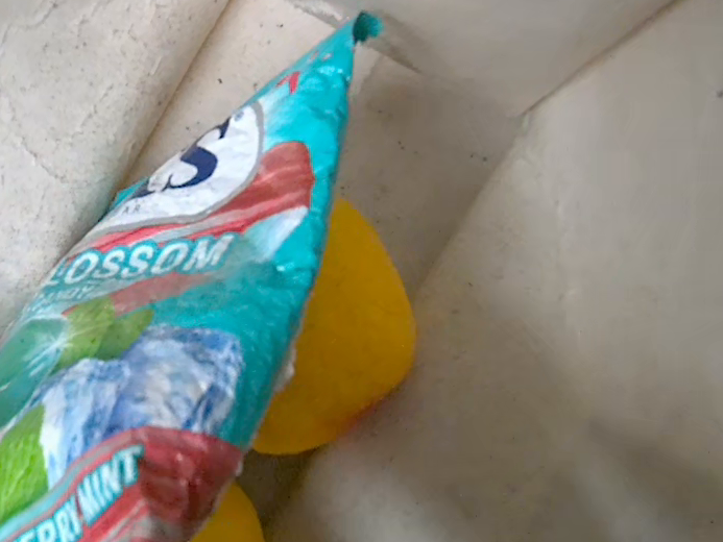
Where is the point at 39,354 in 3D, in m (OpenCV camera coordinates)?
(-0.057, 0.014, 0.116)

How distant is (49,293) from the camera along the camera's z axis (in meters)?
0.129

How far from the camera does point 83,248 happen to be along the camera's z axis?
0.131 meters

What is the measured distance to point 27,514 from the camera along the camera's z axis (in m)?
0.093

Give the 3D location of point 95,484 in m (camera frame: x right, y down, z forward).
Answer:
(-0.035, 0.027, 0.090)

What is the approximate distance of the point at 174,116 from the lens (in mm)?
232

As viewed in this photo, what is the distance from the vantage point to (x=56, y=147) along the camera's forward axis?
0.618ft

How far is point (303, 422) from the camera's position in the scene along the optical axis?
0.189 m

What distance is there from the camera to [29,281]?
203 millimetres

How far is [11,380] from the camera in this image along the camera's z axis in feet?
0.378

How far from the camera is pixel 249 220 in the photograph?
0.396 ft
